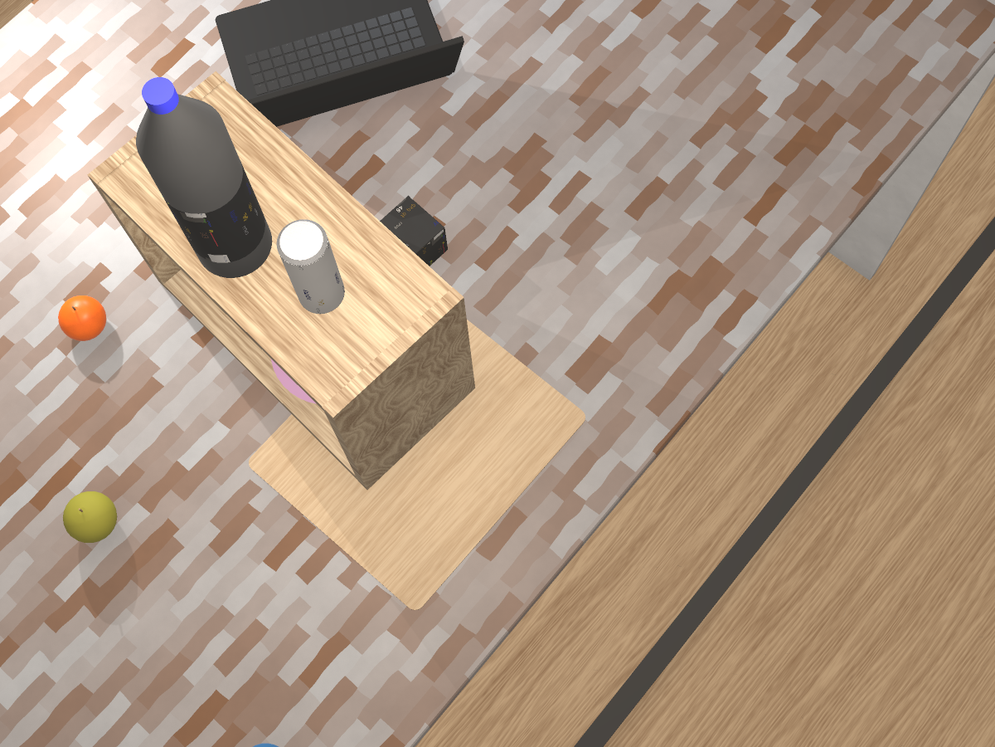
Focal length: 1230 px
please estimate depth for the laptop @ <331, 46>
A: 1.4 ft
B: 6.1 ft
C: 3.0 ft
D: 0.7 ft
B: 6.1 ft
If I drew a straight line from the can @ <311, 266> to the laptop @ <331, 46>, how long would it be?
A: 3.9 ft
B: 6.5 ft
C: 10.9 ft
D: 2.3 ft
D: 2.3 ft
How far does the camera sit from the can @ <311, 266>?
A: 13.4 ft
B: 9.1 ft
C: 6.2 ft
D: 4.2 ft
D: 4.2 ft
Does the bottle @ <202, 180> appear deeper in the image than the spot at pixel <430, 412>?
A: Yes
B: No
B: No
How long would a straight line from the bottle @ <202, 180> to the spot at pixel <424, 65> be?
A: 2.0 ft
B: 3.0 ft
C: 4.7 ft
A: 2.0 ft
